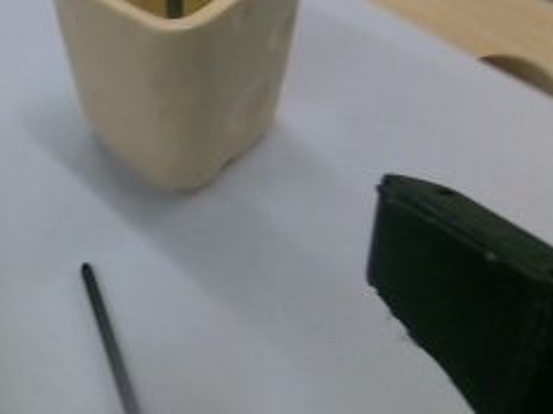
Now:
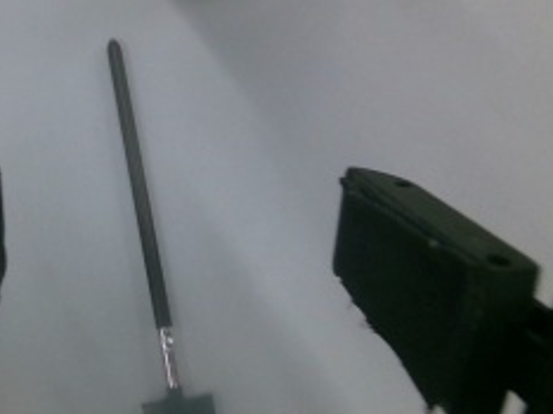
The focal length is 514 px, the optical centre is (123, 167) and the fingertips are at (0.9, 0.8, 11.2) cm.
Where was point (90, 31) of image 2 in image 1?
[65, 260]
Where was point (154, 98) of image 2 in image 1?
[127, 308]
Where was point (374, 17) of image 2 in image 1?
[295, 214]
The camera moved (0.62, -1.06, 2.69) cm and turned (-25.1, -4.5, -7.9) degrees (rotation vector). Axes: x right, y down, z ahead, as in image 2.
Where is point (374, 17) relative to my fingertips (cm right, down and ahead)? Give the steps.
In image 1: (295, 214)
Lens distortion: small, but the parallax is too slight for a reliable depth
Depth by eye ≈ 19.9 cm
Right of the camera = (x − centre x) × depth / focal length = (374 − 123) × 19.9 / 514 = 9.7 cm
Down from the camera = (y − centre y) × depth / focal length = (17 − 167) × 19.9 / 514 = -5.8 cm
From the fingertips = (right, down, depth) − fingertips = (9.7, -5.8, 19.9) − (0.9, 0.8, 11.2) = (8.8, -6.6, 8.7) cm
Is that point where the fingertips would close? no
